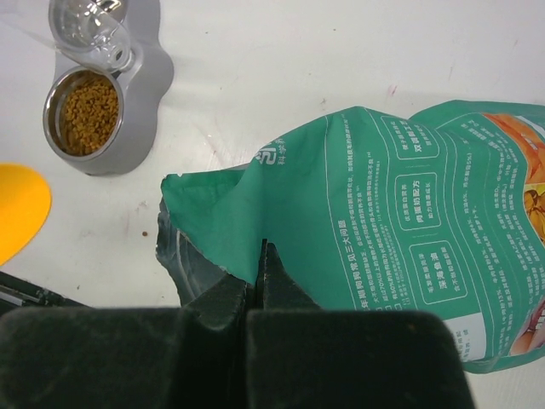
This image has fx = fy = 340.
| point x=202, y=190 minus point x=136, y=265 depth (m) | -0.313 |
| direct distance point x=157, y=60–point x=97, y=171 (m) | 0.176 |
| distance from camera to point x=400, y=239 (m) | 0.185 |
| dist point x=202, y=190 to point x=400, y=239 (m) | 0.110 |
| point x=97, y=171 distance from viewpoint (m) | 0.472 |
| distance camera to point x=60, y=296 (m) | 0.510 |
